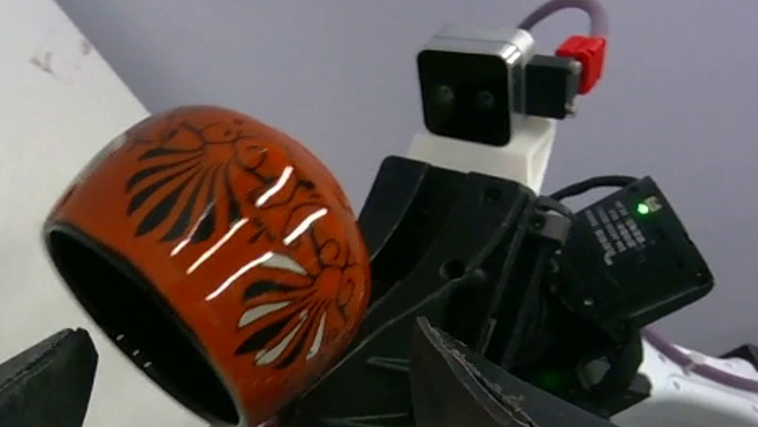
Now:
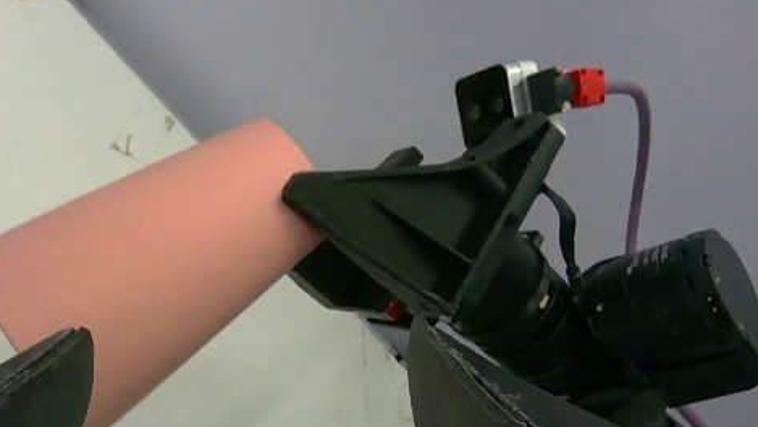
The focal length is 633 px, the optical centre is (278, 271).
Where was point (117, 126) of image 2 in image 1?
[35, 42]
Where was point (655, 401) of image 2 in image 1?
moved
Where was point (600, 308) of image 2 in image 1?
moved
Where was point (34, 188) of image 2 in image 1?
out of view
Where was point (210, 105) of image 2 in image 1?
[125, 37]
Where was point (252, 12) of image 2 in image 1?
out of view
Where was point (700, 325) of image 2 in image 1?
moved
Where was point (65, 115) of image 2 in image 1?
out of view
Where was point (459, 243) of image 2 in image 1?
moved
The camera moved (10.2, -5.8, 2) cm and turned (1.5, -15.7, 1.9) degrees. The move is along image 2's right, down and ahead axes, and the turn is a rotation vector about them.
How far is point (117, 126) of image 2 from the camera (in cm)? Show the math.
Same point in image 1: (35, 42)
Lens distortion: small
Corrected for the turn = (35, 42) rotated by (-1.5, 15.7, -1.9) degrees = (214, 79)
Shift in x = 214 - 117 = 97 px
Pixels from centre = 214 - 278 = -64 px
Depth = (focal length × move right - pixels from centre × move ahead) / shift = (633 × 10.2 - (-64) × 2) / 97 = (6456.6 - (-128)) / 97 = 6584.6 / 97 = 67.9 cm
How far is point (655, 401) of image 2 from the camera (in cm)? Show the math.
Same point in image 1: it moved, so can't triangulate
Depth ≈ 29.8 cm
